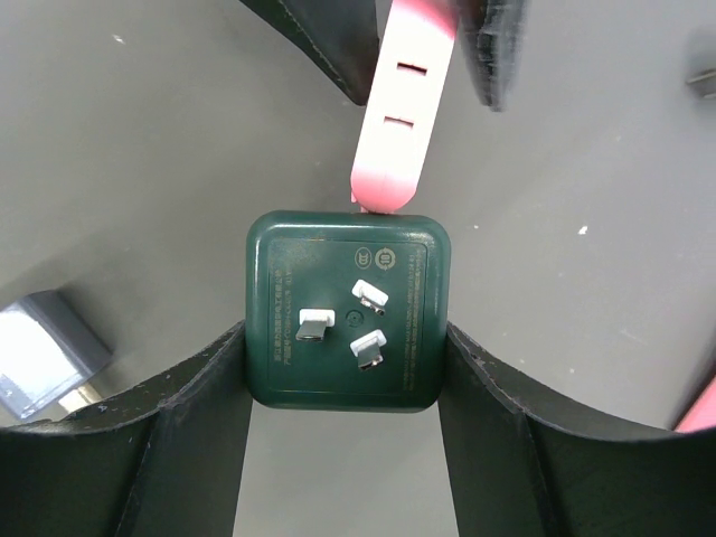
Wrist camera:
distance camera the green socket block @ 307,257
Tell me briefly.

Looks like 11.9 cm.

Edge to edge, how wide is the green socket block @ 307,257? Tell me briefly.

About 5.5 cm.

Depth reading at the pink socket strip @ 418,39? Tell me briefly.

It's about 10.2 cm away.

